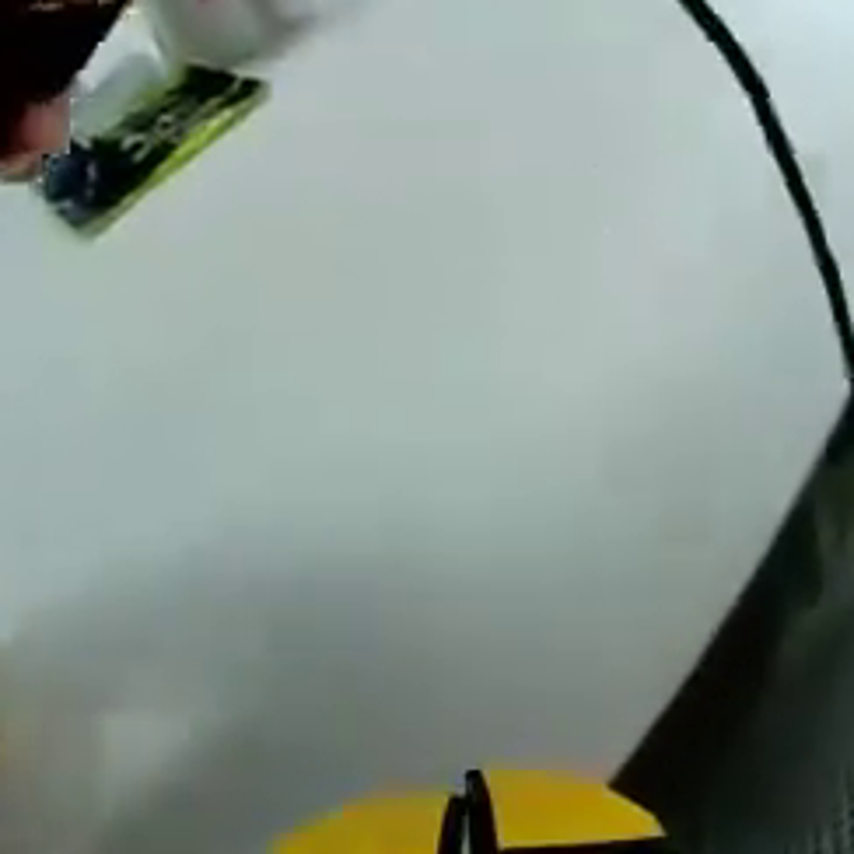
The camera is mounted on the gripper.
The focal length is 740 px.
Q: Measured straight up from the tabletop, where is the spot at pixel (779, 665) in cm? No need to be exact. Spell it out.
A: Zero centimetres
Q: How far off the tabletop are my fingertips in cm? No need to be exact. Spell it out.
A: Three centimetres
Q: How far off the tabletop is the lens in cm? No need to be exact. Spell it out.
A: Sixteen centimetres
